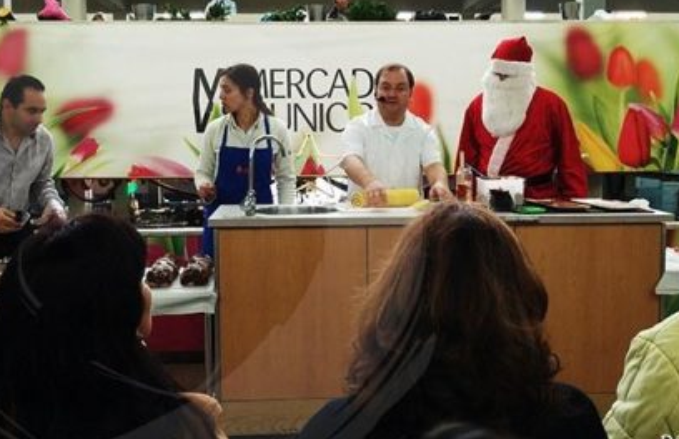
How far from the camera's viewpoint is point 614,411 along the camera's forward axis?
1115mm

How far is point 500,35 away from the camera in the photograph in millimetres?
4226

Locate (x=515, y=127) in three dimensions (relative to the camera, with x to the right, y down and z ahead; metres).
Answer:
(0.64, -0.34, 3.12)

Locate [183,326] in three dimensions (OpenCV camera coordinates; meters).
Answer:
(-0.63, 0.44, 3.53)

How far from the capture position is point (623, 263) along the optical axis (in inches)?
104

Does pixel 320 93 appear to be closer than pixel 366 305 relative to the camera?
No

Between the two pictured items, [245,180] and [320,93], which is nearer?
[245,180]

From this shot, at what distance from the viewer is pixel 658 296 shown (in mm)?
2662

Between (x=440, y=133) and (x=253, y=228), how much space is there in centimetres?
193

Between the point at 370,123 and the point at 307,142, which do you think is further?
the point at 307,142

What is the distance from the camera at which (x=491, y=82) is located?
3.22 meters

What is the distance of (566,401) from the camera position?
0.94m

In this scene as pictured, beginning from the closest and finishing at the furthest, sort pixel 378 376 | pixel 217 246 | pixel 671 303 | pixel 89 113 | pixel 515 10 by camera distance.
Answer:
pixel 378 376
pixel 217 246
pixel 671 303
pixel 89 113
pixel 515 10

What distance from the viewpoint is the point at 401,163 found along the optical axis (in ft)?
10.6

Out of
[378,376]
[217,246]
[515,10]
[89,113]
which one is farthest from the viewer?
[515,10]

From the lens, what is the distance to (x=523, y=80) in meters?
3.21

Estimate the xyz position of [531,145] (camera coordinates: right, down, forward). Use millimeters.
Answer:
(691, -267, 3103)

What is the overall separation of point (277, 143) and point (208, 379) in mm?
970

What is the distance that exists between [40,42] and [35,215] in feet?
5.31

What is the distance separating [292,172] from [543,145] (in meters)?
0.93

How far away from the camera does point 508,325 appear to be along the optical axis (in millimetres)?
912

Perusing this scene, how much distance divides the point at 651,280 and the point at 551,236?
34cm

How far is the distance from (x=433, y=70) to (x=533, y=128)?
1258mm
